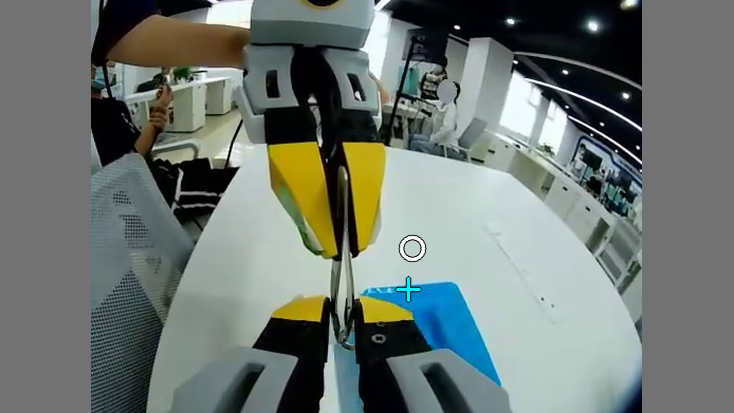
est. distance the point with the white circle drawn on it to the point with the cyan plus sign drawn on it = 0.144 m
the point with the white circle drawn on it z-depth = 0.369 m
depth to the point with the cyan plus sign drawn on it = 0.230 m
